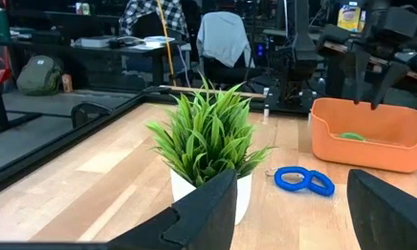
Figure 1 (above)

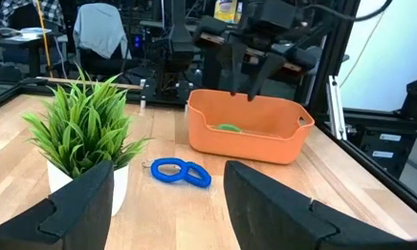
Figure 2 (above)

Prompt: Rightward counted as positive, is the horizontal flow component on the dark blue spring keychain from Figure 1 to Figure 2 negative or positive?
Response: Negative.

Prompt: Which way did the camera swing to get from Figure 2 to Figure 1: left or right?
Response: Left.

